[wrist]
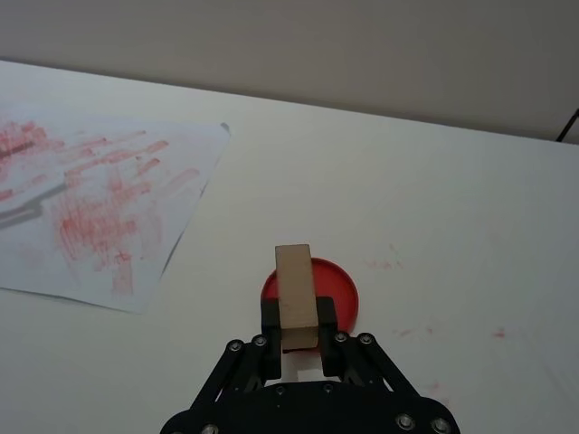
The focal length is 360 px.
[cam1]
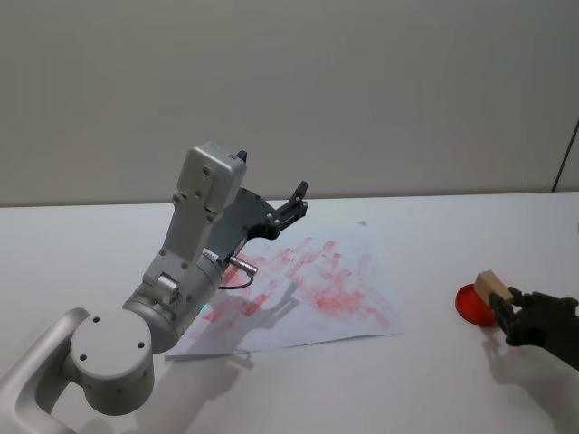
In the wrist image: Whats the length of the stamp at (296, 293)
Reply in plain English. Judging from the image, the stamp at (296, 293) is about 50 mm long.
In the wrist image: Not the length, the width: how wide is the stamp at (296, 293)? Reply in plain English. From the image, the width of the stamp at (296, 293) is estimated at 18 mm.
